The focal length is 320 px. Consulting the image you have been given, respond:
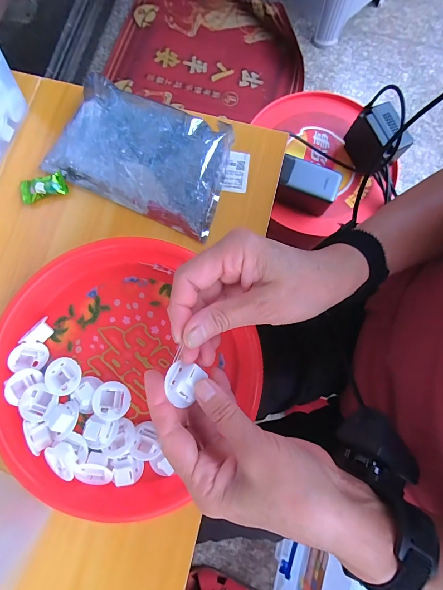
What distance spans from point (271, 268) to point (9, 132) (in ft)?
1.11

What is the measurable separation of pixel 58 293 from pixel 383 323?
1.062 ft

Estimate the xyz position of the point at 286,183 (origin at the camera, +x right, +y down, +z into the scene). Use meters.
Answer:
(0.096, -0.164, 0.471)

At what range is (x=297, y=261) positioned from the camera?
21.2cm

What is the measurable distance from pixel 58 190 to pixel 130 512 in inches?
12.41

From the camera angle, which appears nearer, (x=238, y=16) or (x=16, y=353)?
(x=16, y=353)

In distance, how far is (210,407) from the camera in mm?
210

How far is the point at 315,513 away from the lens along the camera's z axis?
17.4 cm

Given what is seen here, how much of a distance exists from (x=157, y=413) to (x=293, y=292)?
118mm

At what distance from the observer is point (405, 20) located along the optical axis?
1.03 metres

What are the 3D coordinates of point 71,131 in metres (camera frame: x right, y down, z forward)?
(-0.159, -0.173, 0.332)

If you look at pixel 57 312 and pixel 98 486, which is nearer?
pixel 98 486

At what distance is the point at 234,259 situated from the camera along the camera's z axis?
0.20m

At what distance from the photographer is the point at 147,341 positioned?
0.31 meters

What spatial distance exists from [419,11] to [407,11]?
39 millimetres

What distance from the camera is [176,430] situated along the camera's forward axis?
0.21 metres

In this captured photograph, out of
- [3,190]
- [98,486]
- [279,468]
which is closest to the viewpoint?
[279,468]

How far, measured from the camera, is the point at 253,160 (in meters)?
0.39

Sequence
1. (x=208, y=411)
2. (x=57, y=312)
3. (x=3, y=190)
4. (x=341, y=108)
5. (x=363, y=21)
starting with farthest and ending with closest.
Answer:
1. (x=363, y=21)
2. (x=341, y=108)
3. (x=3, y=190)
4. (x=57, y=312)
5. (x=208, y=411)

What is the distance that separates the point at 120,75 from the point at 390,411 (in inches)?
43.39

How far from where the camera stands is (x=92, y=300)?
1.034ft

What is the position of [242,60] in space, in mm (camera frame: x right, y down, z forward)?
(63, -710, 962)

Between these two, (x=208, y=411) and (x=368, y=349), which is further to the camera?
(x=368, y=349)
